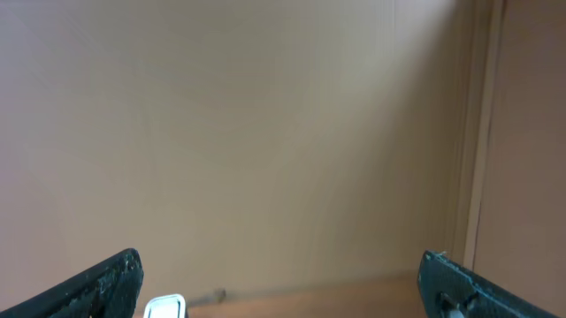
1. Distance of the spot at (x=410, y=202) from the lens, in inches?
28.1 in
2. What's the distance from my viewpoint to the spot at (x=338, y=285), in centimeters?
74.5 cm
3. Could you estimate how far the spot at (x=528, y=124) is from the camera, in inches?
21.7 in
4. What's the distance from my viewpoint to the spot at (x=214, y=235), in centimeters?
69.5 cm
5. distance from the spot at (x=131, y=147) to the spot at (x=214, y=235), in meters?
0.277 m
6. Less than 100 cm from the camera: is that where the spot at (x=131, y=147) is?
yep
